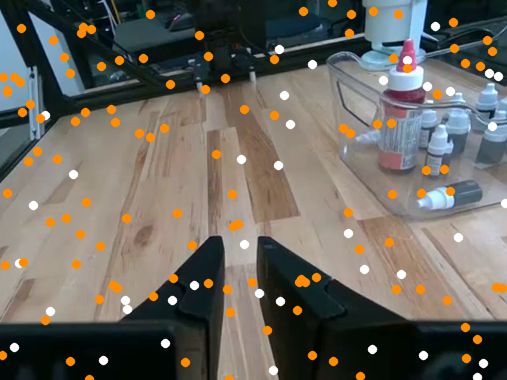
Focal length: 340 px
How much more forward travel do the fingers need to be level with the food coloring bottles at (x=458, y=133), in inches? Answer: about 9.3 inches
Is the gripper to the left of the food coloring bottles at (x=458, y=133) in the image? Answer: yes
